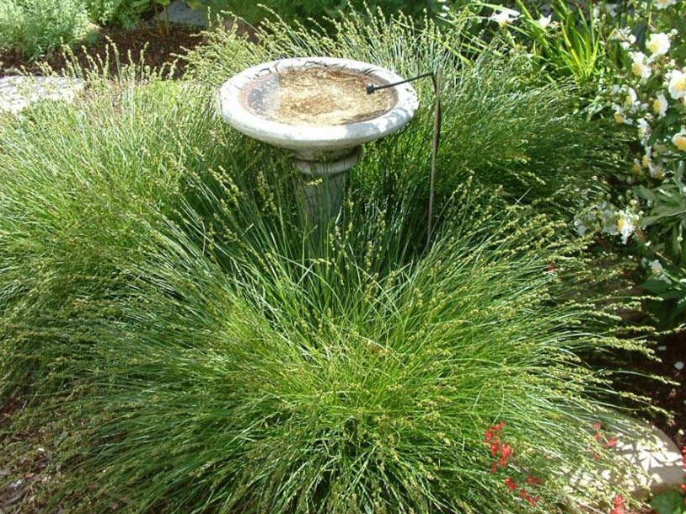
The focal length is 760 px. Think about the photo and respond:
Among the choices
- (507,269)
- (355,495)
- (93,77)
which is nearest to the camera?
(355,495)

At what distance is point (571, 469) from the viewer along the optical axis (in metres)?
2.14

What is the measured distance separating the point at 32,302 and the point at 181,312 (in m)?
0.69

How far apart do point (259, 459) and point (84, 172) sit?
4.64 ft

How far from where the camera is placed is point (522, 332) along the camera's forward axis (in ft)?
7.74

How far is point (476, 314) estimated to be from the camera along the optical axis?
2.15 m

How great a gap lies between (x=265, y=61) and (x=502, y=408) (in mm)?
2177

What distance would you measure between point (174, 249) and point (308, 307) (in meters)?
0.48

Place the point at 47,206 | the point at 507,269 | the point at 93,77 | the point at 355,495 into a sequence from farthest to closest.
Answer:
the point at 93,77 → the point at 47,206 → the point at 507,269 → the point at 355,495

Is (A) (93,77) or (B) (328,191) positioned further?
(A) (93,77)

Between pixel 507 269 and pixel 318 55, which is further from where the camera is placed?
pixel 318 55

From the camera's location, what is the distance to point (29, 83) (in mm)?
3991

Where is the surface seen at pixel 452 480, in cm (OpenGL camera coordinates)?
(30, -61, -210)

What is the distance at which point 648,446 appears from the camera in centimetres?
245

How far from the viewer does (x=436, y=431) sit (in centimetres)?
208

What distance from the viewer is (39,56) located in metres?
5.17

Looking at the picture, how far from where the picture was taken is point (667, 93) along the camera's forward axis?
99.2 inches

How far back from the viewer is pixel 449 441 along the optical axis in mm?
1880

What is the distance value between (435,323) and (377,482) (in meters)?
0.48

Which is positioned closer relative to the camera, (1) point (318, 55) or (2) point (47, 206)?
(2) point (47, 206)

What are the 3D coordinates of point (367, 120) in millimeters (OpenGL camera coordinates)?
(86, 473, -2628)

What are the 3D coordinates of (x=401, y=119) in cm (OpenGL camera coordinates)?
(20, 48, -264)

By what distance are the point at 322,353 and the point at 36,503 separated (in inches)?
40.2
